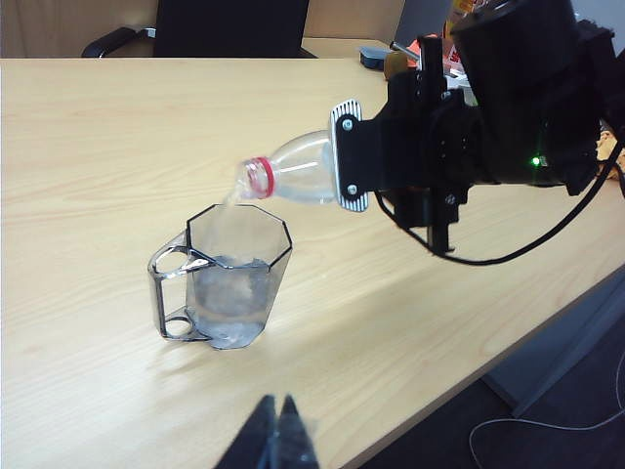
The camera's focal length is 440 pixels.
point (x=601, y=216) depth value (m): 0.748
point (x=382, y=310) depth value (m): 0.456
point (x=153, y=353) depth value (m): 0.360
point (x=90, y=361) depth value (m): 0.343
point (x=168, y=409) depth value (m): 0.327
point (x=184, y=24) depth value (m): 1.374
